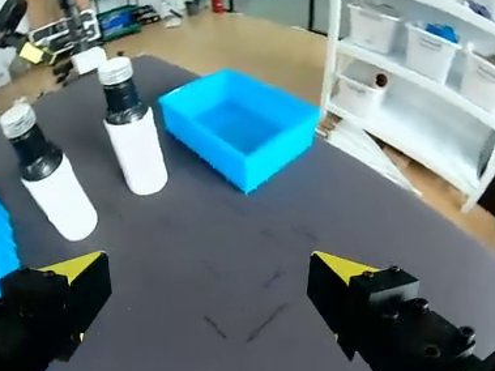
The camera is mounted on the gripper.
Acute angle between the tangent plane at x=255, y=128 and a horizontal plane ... 3 deg
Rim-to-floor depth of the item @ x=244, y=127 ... 7 cm
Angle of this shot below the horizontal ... 48 deg
